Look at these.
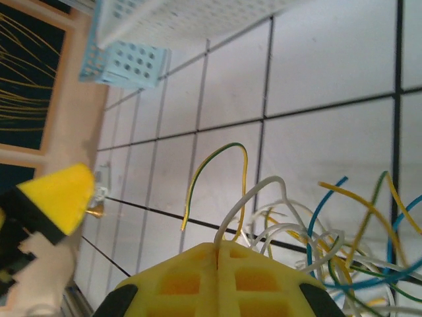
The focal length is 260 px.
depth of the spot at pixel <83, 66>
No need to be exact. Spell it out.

fifty-one centimetres

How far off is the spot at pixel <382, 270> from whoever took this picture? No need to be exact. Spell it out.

fourteen centimetres

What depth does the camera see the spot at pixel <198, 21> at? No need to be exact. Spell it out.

twenty-five centimetres

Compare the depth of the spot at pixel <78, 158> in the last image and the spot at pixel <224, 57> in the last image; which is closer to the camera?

the spot at pixel <224, 57> in the last image

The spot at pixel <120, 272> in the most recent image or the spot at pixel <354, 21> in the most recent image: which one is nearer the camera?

the spot at pixel <354, 21> in the most recent image

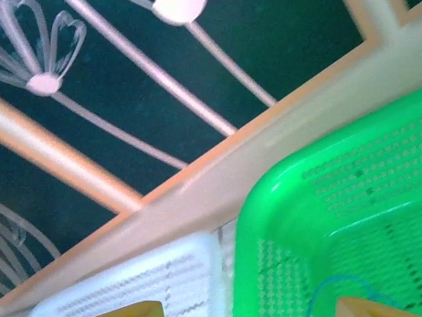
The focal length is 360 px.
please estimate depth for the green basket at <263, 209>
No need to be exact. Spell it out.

thirty-three centimetres

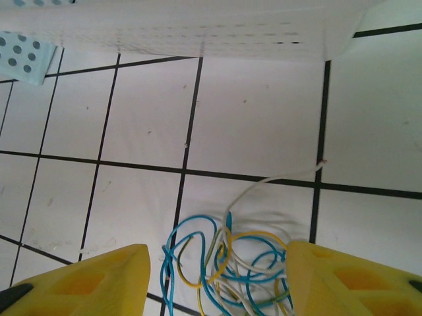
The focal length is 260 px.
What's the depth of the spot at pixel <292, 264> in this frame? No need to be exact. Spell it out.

nine centimetres

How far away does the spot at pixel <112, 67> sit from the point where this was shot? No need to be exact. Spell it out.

twenty-seven centimetres

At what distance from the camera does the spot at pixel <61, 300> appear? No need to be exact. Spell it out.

six centimetres

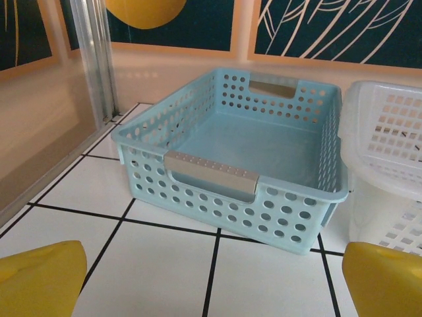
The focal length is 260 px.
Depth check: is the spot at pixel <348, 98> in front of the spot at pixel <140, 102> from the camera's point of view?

yes

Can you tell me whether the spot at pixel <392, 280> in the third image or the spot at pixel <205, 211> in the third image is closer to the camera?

the spot at pixel <392, 280> in the third image

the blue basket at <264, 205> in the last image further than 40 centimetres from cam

no

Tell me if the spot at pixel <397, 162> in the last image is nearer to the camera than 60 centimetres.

yes

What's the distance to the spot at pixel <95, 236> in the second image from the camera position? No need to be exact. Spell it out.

fifty centimetres

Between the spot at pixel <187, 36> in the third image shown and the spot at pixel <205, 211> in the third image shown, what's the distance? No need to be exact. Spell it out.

twelve centimetres

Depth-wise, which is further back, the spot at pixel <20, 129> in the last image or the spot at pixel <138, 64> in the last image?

the spot at pixel <138, 64> in the last image

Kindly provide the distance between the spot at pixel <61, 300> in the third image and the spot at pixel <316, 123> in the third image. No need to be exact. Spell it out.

sixteen centimetres

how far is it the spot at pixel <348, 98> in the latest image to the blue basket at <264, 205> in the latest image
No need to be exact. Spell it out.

eighteen centimetres

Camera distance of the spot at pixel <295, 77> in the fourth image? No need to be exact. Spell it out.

forty-five centimetres

